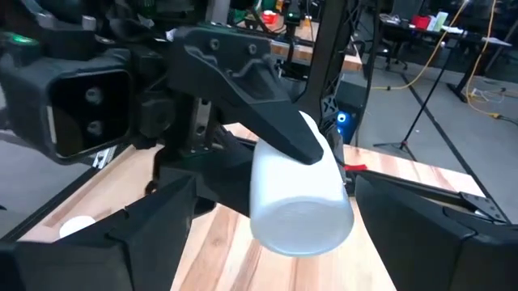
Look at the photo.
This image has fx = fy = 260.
[request] Please estimate the fingertips' distance from the bottle @ (301, 210). Tell me briefly.
[reply] Measured from the fingertips, the bottle @ (301, 210) is 1.7 centimeters away.
